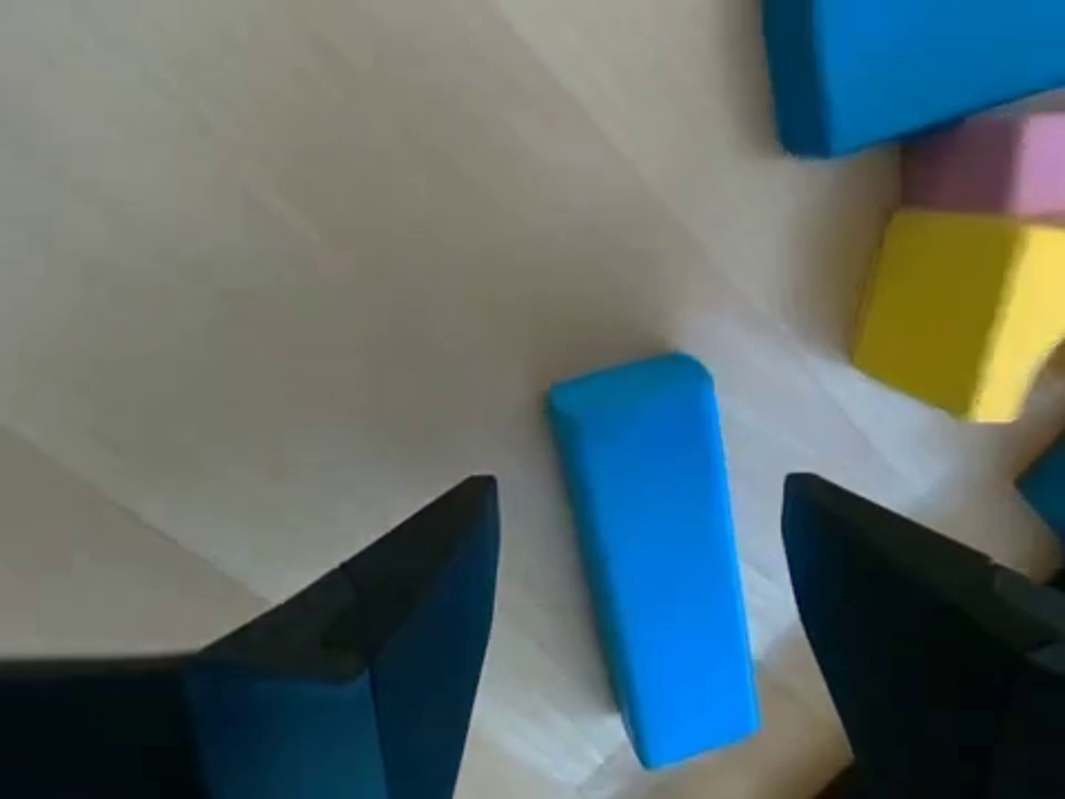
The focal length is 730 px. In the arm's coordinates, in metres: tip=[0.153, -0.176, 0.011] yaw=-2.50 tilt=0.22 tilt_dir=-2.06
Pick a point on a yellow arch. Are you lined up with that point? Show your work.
Yellow arch: pixel (1037, 334)
Going straight down, the gripper lands at: (625, 503)
Gap right in the image ≈ 0.058 m
Gap up in the image ≈ 0.028 m
Image right, in the arm's axes = (cos(yaw), sin(yaw)) = (cos(-2.50), sin(-2.50)) = (-0.801, -0.598)
Image up, in the arm's axes = (-sin(yaw), cos(yaw)) = (0.598, -0.801)
Move = gap right × image right + gap up × image up = 0.058 × (-0.801, -0.598) + 0.028 × (0.598, -0.801) = (-0.030, -0.057) m
New position = tip + move = (0.153, -0.176) + (-0.030, -0.057) = (0.123, -0.233) m
Length of the move = √((-0.030)² + (-0.057)²) = 0.064 m
Lined up (within 0.02 m)? 0.064 ≥ 0.02, so no
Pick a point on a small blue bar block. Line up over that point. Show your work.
Small blue bar block: pixel (657, 567)
Going straight down, the gripper lands at: (625, 503)
Gap right in the image ≈ 0.007 m
Gap up in the image ≈ -0.013 m
Image right, in the arm's axes = (cos(yaw), sin(yaw)) = (cos(-2.50), sin(-2.50)) = (-0.801, -0.598)
Image up, in the arm's axes = (-sin(yaw), cos(yaw)) = (0.598, -0.801)
Move = gap right × image right + gap up × image up = 0.007 × (-0.801, -0.598) + (-0.013) × (0.598, -0.801) = (-0.013, 0.006) m
New position = tip + move = (0.153, -0.176) + (-0.013, 0.006) = (0.140, -0.170) m
Length of the move = √((-0.013)² + 0.006²) = 0.014 m
Lined up already (within 0.02 m)? 0.014 < 0.02, so yes
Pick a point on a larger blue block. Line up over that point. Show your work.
Larger blue block: pixel (1010, 54)
Going straight down, the gripper lands at: (625, 503)
Gap right in the image ≈ 0.057 m
Gap up in the image ≈ 0.068 m
Image right, in the arm's axes = (cos(yaw), sin(yaw)) = (cos(-2.50), sin(-2.50)) = (-0.801, -0.598)
Image up, in the arm's axes = (-sin(yaw), cos(yaw)) = (0.598, -0.801)
Move = gap right × image right + gap up × image up = 0.057 × (-0.801, -0.598) + 0.068 × (0.598, -0.801) = (-0.005, -0.089) m
New position = tip + move = (0.153, -0.176) + (-0.005, -0.089) = (0.148, -0.265) m
Length of the move = √((-0.005)² + (-0.089)²) = 0.089 m
Lined up already (within 0.02 m)? 0.089 ≥ 0.02, so no
